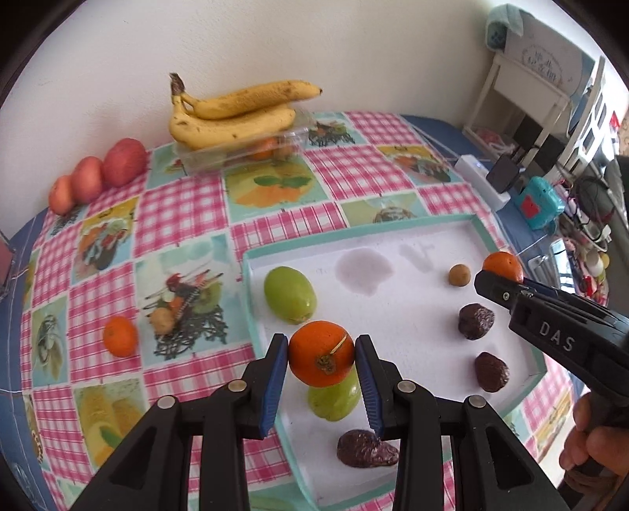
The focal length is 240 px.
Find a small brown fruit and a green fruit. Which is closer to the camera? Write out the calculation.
Small brown fruit: at (459, 275), depth ≈ 22.4 cm
Green fruit: at (289, 293), depth ≈ 18.1 cm
Compare the depths: 18.1 < 22.4
Closer to the camera: green fruit
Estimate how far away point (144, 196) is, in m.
0.257
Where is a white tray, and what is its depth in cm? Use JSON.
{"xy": [409, 316], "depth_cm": 21.8}
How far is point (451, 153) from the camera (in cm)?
36.7
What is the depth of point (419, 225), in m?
0.251
